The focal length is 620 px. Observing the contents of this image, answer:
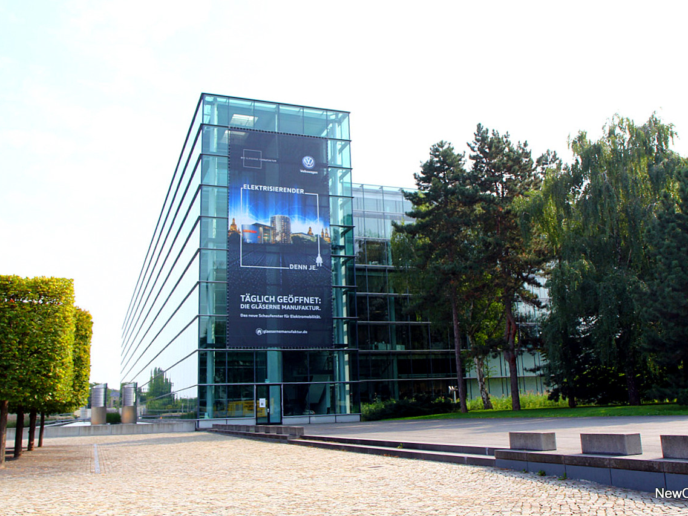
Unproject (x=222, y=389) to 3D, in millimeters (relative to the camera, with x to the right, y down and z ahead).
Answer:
(-7043, 7648, 36351)

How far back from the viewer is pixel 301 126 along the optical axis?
1599 inches

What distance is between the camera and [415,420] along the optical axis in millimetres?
33411

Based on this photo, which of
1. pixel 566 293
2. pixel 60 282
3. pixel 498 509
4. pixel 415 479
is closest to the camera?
pixel 498 509

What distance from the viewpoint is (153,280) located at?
72.5 m

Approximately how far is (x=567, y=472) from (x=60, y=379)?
41.1 ft

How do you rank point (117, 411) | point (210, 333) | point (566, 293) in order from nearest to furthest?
point (566, 293) → point (210, 333) → point (117, 411)

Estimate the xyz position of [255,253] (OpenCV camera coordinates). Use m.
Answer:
(-5.14, -0.25, 36.08)

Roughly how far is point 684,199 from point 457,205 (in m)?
13.8

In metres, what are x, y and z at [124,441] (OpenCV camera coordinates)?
(-10.01, 8.41, 28.66)

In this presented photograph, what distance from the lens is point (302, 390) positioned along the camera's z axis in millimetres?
37546

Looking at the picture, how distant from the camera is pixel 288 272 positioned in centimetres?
3650

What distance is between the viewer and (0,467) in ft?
51.3

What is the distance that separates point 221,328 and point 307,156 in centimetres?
1191

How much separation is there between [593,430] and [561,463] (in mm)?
8180

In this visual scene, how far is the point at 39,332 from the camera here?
15.9 metres

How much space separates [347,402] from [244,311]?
892cm

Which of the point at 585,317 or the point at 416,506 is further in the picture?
the point at 585,317

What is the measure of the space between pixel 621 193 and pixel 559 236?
149 inches

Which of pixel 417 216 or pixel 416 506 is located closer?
pixel 416 506

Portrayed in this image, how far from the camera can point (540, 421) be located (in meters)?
23.7

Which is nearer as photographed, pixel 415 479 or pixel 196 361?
pixel 415 479

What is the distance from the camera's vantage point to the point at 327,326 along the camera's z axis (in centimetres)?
3726
